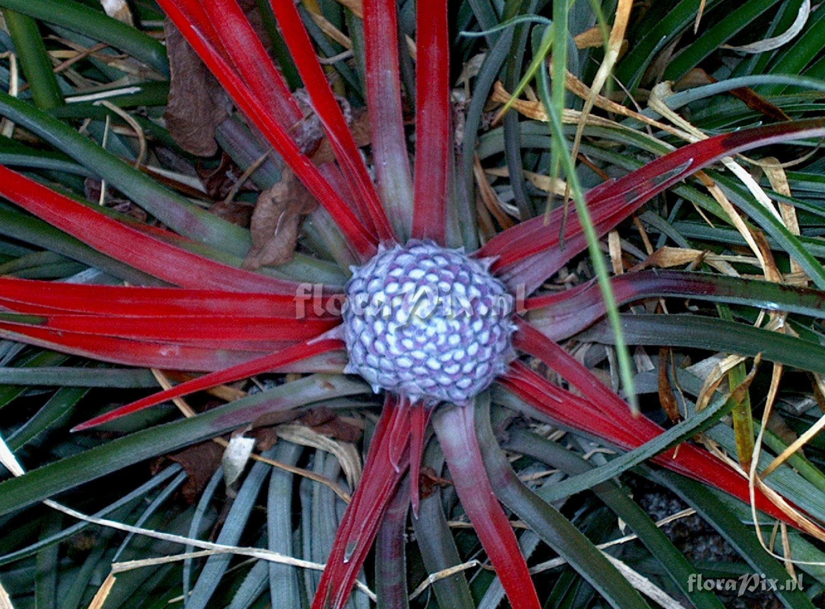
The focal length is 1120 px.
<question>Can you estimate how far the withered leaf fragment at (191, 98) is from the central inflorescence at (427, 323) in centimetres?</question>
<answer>15.8 cm</answer>
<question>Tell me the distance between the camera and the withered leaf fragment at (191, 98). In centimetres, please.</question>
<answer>51.1 cm</answer>
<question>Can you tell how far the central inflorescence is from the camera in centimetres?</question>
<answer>45.8 cm</answer>
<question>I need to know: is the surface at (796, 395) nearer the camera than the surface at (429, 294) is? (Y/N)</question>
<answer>N</answer>
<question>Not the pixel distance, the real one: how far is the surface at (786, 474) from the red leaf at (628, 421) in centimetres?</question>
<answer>6.9 cm</answer>
